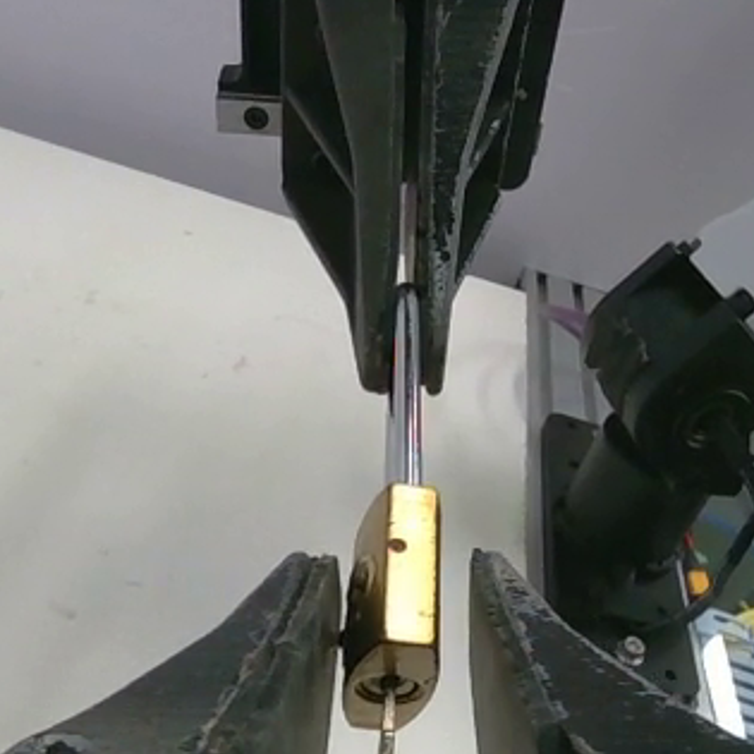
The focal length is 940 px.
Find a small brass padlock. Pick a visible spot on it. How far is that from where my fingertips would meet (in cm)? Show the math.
Where the fingertips would meet: at (399, 575), depth ≈ 14.9 cm
Small brass padlock: at (388, 642), depth ≈ 12.4 cm
Forward = object depth - fingertip depth = 12.4 - 14.9 = -2.5 cm
Right of the fingertips ≈ -0.1 cm
Down from the fingertips ≈ 0.6 cm
Straight-line distance = sqrt(forward^2 + right^2 + down^2) = sqrt((-2.5)^2 + (-0.1)^2 + 0.6^2) = 2.6 cm
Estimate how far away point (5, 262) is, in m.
0.530
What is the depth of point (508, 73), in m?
0.207
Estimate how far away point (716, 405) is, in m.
0.391
